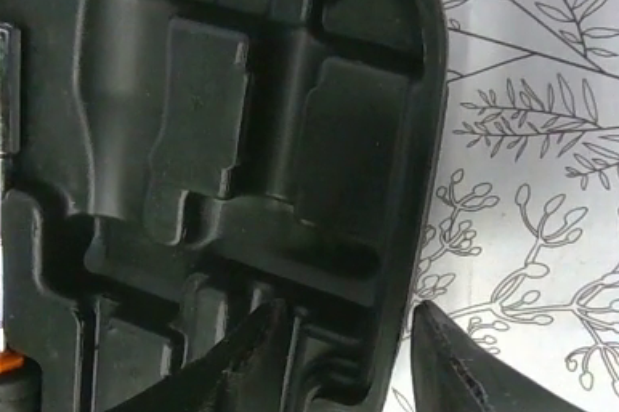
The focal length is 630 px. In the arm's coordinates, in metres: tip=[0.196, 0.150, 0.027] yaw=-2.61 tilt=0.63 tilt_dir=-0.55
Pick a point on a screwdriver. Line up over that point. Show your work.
Screwdriver: at (0, 39)
Spot straight below the gripper: (356, 305)
Gap right in the image: about -0.094 m
Gap up in the image: about 0.063 m
Image right, in the arm's axes = (cos(yaw), sin(yaw)) = (cos(-2.61), sin(-2.61)) = (-0.862, -0.507)
Image up, in the arm's axes = (-sin(yaw), cos(yaw)) = (0.507, -0.862)
Move = gap right * image right + gap up * image up = -0.094 * (-0.862, -0.507) + 0.063 * (0.507, -0.862) = (0.113, -0.007) m
Target = tip + move = (0.196, 0.150) + (0.113, -0.007) = (0.309, 0.143) m
Length of the move = sqrt(0.113^2 + (-0.007)^2) = 0.113 m
Lined up already (within 0.02 m)? 0.113 >= 0.02, so no
